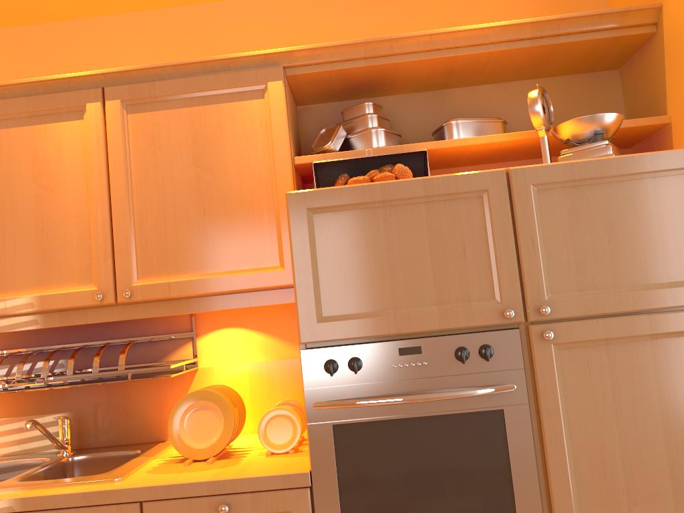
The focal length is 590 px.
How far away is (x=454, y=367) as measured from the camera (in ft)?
5.05

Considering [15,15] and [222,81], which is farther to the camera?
[15,15]

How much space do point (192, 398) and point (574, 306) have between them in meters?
1.14

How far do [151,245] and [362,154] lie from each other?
734 millimetres

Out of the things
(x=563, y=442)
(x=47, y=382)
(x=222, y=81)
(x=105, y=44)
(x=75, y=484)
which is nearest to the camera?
(x=563, y=442)

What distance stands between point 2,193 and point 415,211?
135 centimetres

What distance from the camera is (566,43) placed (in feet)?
6.28

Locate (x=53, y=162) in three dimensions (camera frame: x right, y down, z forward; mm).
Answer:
(-942, -307, 1935)

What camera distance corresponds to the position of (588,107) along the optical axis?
2.18 m

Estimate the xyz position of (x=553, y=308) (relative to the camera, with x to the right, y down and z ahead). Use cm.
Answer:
(55, 13, 154)

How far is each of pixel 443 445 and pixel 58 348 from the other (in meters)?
1.44

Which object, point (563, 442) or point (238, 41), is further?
point (238, 41)

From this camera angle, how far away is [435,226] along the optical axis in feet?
5.19

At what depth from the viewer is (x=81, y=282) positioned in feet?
6.21

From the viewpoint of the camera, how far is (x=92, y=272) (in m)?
1.90

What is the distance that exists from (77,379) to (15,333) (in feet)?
1.09

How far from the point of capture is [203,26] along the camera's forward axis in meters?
2.29

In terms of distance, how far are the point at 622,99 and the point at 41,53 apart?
2223 millimetres

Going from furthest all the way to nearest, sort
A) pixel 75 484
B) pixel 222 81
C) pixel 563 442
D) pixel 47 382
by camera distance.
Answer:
pixel 47 382 > pixel 222 81 > pixel 75 484 > pixel 563 442

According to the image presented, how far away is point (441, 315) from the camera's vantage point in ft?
5.08

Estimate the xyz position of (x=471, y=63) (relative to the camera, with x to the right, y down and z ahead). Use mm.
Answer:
(436, -651, 2000)

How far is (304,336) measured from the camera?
1.56 meters

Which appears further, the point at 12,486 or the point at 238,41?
the point at 238,41
